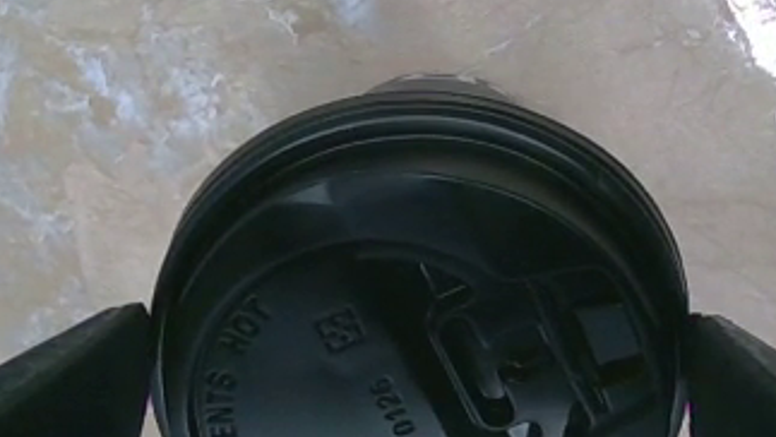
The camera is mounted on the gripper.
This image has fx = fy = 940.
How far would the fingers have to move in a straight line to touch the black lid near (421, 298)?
1.1 centimetres.
